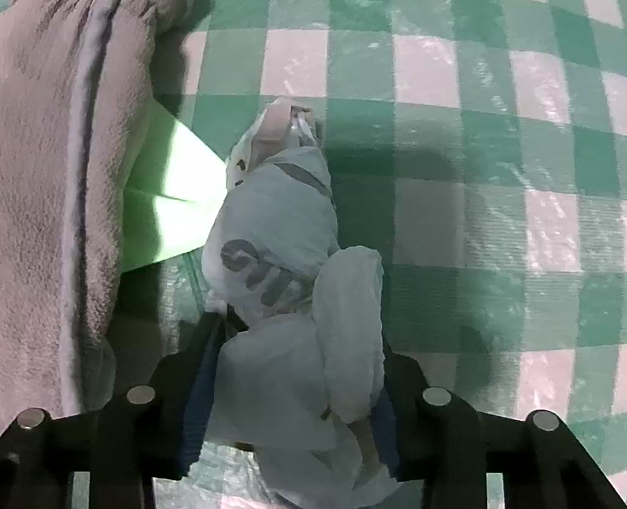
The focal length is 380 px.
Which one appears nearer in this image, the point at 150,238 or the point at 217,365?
the point at 217,365

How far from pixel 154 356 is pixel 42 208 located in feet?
0.25

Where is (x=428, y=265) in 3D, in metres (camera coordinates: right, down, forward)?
(0.045, 0.005, 0.145)

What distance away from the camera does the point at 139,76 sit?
0.384ft

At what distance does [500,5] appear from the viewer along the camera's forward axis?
142mm

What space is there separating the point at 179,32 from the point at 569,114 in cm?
19.3

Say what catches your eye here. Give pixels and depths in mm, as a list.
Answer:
- green checked tablecloth [549, 138]: 143 mm
- knotted white plastic bag [278, 213]: 105 mm
- grey cushion [15, 175]: 91 mm

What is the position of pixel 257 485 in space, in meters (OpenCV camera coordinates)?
(-0.021, 0.095, 0.133)

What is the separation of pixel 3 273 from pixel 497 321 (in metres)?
0.18

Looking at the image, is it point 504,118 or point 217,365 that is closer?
point 217,365

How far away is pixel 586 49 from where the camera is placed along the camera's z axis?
0.455ft

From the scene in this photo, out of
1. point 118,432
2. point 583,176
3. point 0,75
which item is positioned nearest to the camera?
point 118,432

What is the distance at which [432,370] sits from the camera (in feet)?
0.46

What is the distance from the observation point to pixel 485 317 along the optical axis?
14.1cm

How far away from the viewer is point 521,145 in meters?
0.14

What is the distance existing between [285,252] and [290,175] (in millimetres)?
24

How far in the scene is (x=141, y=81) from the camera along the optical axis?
0.388 feet

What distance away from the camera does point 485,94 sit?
0.478 ft
